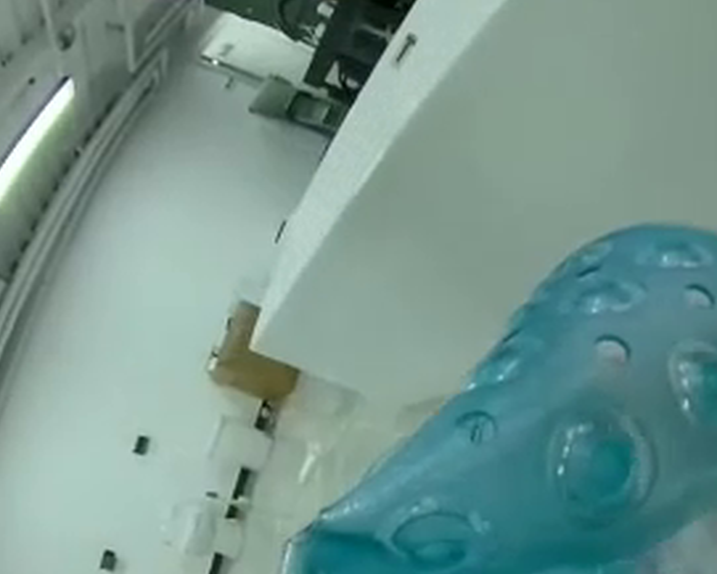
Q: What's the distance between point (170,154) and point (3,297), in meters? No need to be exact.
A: 2.27 meters
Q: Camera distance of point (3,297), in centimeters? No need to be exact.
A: 271 centimeters
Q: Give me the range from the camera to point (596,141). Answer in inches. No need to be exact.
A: 16 inches
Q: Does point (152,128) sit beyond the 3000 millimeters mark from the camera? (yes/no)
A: yes
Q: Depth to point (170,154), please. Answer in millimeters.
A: 4225 millimeters
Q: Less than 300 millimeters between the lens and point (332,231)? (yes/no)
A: no
